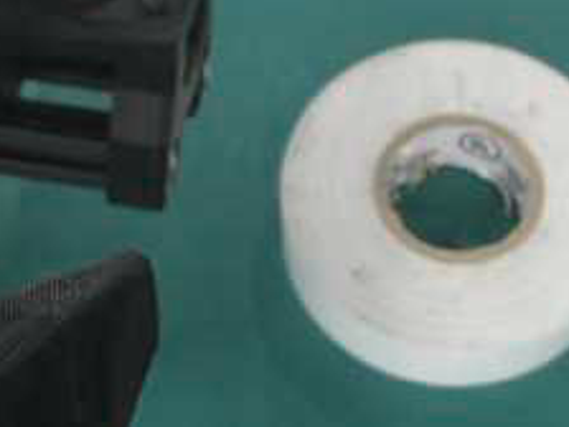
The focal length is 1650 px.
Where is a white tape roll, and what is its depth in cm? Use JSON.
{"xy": [430, 313], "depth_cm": 33.3}
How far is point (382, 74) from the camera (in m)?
0.357
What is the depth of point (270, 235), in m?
0.355
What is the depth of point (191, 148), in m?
0.363
